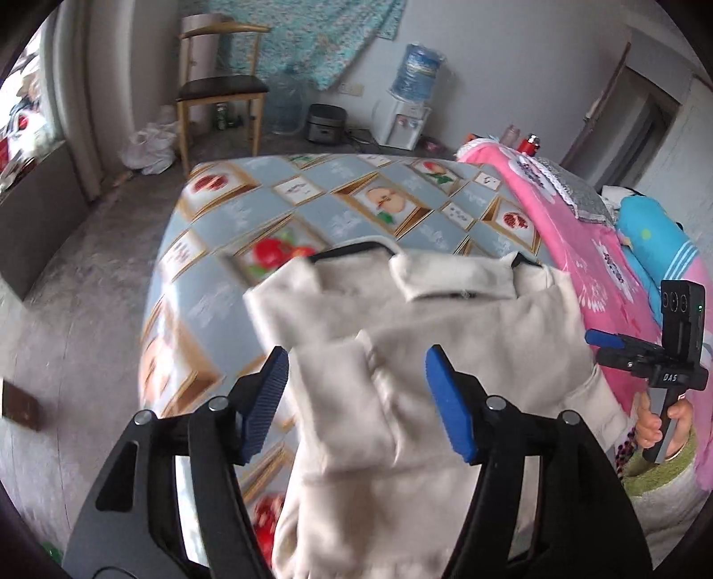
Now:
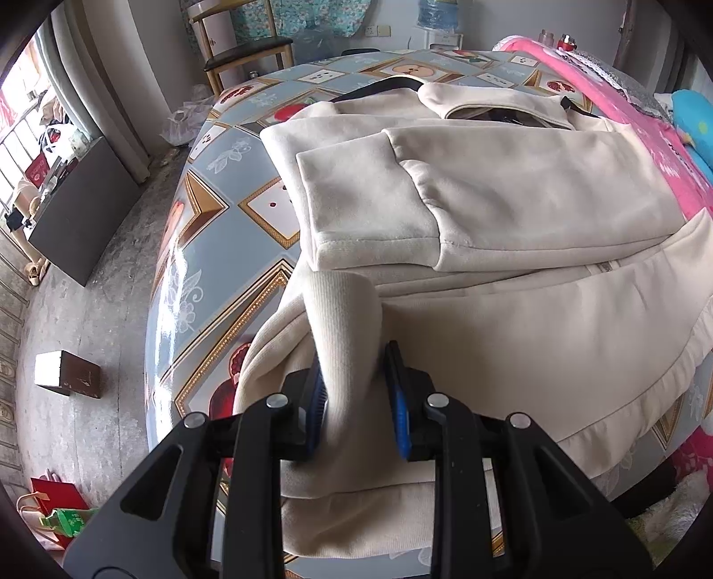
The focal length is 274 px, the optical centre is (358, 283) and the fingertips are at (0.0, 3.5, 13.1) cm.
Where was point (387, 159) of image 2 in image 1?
[363, 372]
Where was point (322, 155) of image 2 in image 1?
[313, 360]
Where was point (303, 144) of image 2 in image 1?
[291, 326]
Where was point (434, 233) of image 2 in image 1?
[393, 446]
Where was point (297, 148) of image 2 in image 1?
[285, 331]
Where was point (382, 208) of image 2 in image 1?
[359, 423]
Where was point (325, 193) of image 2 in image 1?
[318, 405]
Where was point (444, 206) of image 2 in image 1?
[401, 418]
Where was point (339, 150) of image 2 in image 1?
[327, 358]
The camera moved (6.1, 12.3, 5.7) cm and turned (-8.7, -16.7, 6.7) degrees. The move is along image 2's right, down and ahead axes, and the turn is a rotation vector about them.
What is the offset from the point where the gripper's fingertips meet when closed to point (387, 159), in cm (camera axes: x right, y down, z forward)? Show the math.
Match in image 1: (363, 372)
Lens distortion: too large to triangulate
Depth ≈ 17.3 cm
Right of the camera ≈ 2.0 cm
Down from the camera ≈ -8.5 cm
Offset = (right, down, depth) − fingertips = (2.0, -8.5, 17.3) − (0.0, 3.5, 13.1) = (2.0, -12.0, 4.2) cm
Between the fingers? no
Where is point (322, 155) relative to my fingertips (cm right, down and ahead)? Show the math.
Match in image 1: (313, 360)
Lens distortion: too large to triangulate
Depth ≈ 18.0 cm
Right of the camera ≈ -2.5 cm
Down from the camera ≈ -9.2 cm
Offset = (right, down, depth) − fingertips = (-2.5, -9.2, 18.0) − (0.0, 3.5, 13.1) = (-2.5, -12.7, 4.9) cm
Between the fingers? no
